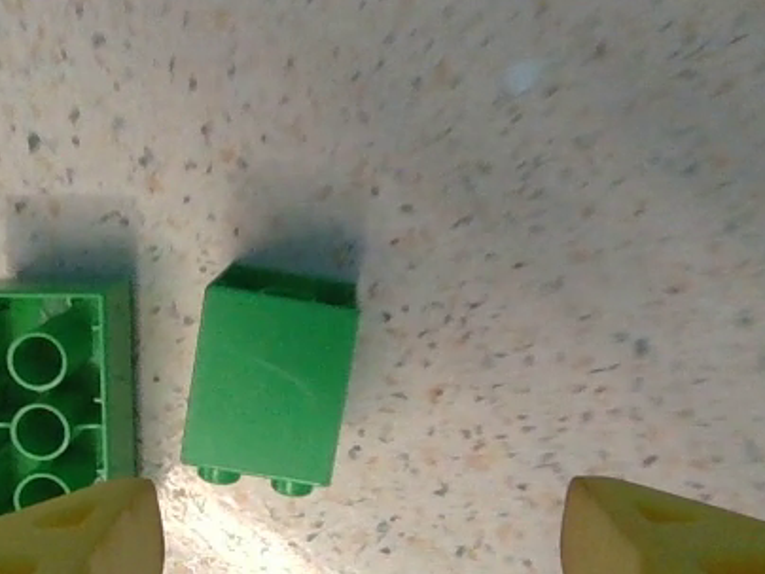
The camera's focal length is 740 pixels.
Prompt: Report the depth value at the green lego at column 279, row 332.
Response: 15.0cm

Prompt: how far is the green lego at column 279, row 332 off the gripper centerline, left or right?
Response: 1.6cm to the left

